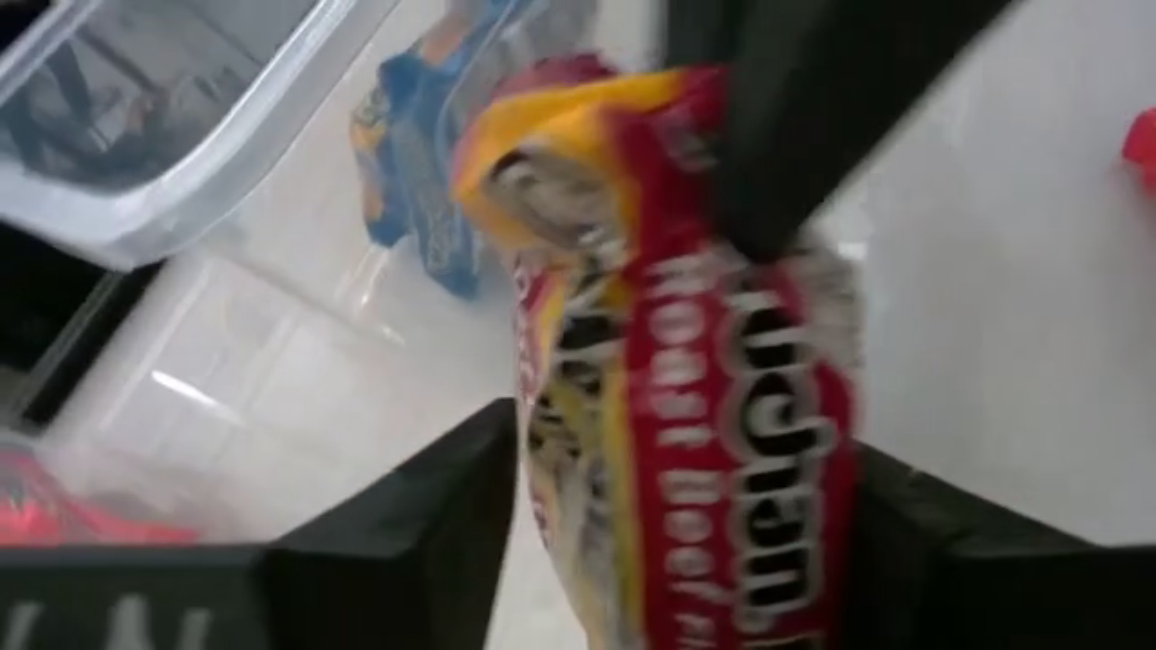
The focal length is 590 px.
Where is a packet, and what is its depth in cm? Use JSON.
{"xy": [689, 345], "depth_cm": 6.2}
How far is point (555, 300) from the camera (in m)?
0.069
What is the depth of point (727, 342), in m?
0.061
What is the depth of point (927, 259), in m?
0.201
